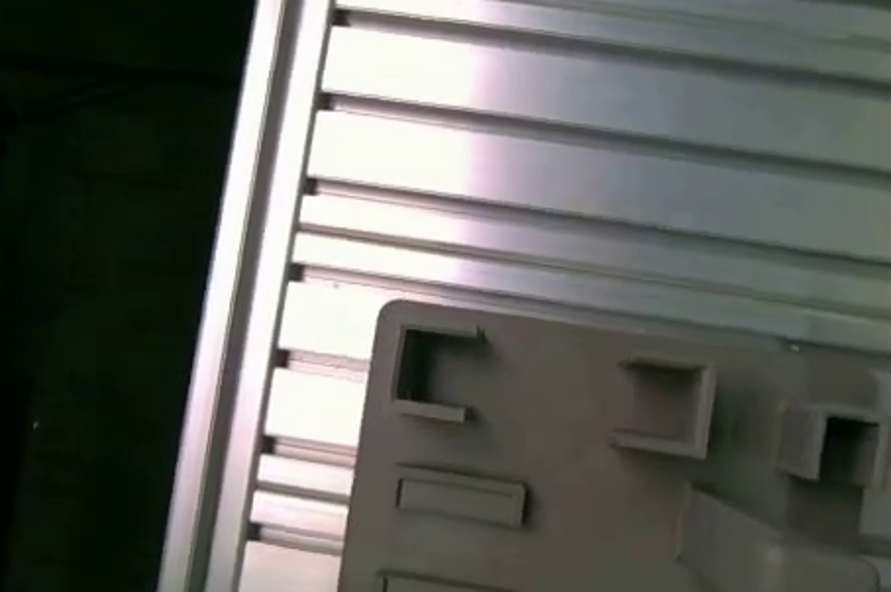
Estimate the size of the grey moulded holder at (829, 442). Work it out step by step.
Physical size ≈ 4.2 cm
Edge pixels: (778, 439), (890, 450)
Apparent size = √((890 − 778)² + (450 − 439)²) = 113 px
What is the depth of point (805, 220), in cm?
34.0
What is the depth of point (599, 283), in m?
0.346
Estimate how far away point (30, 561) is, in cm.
117.1
